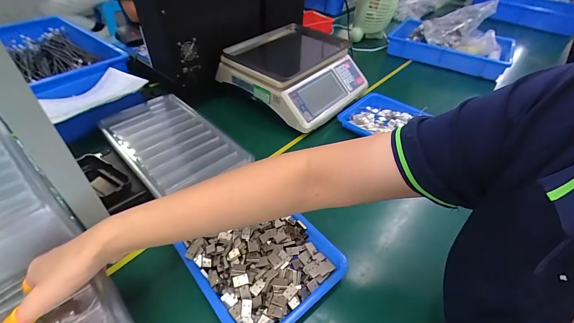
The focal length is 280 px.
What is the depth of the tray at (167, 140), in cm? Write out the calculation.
Edge pixels: (99, 124), (253, 160)
Actual size ≈ 30.7 cm
Apparent size = √((253 - 99)² + (160 - 124)²) = 158 px
Depth = focal length × actual size / apparent size = 280 × 30.7 / 158 = 54.4 cm
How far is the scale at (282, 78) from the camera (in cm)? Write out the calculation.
Edge pixels: (224, 48), (333, 116)
Actual size ≈ 33.4 cm
Apparent size = √((333 - 224)² + (116 - 48)²) = 128 px
Depth = focal length × actual size / apparent size = 280 × 33.4 / 128 = 73.1 cm
